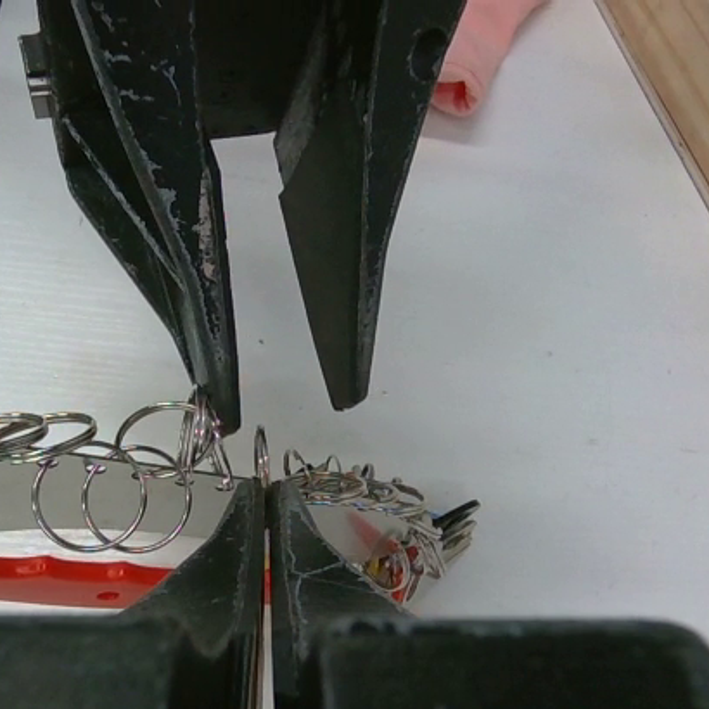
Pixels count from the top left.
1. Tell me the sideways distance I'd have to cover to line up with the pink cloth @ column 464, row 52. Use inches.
Looks like 3.8 in to the right.
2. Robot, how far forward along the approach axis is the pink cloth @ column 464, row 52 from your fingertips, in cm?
Estimated 27.2 cm.
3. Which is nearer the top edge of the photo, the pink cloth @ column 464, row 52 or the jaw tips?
The pink cloth @ column 464, row 52 is nearer the top of the photo than the jaw tips.
